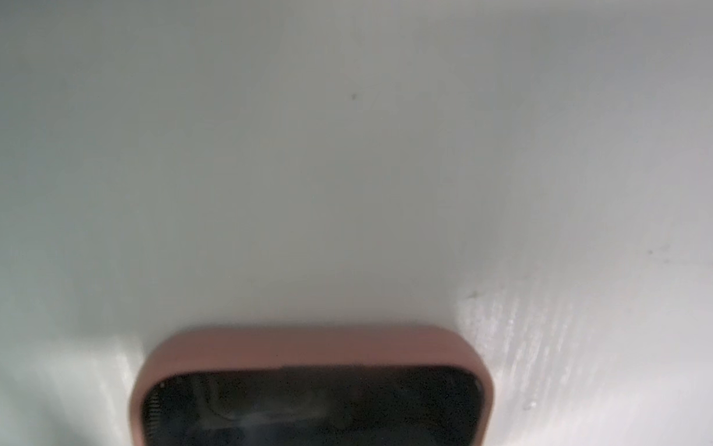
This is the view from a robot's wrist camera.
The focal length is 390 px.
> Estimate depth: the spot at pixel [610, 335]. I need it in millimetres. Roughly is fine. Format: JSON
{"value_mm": 97}
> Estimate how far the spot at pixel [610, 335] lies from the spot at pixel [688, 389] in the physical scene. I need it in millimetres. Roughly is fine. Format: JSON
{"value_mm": 33}
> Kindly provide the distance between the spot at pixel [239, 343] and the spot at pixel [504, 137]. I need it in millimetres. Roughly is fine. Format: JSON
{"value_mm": 61}
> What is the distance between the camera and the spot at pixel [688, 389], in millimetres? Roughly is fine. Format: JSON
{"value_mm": 109}
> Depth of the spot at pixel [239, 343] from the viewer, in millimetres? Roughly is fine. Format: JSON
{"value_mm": 73}
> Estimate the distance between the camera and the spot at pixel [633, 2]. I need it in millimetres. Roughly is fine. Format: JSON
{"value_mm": 73}
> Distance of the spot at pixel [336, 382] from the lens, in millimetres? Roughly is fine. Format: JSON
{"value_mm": 74}
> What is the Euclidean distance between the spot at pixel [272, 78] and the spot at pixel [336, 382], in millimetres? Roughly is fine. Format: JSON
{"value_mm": 53}
